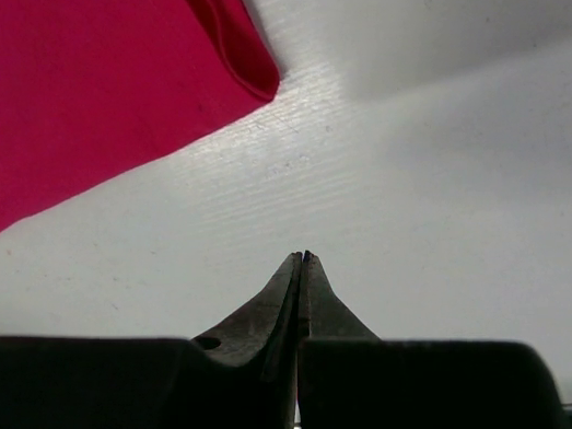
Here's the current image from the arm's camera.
closest to lens, the crimson t-shirt at (x=69, y=83) or the surface at (x=107, y=286) = The crimson t-shirt at (x=69, y=83)
the surface at (x=399, y=145) distance to camera = 196 mm
the surface at (x=218, y=64) camera depth = 177 mm
the surface at (x=147, y=43) depth value = 189 mm
depth reading for the surface at (x=24, y=72) = 212 mm
depth excess of the surface at (x=98, y=316) over the surface at (x=244, y=95) = 156 mm
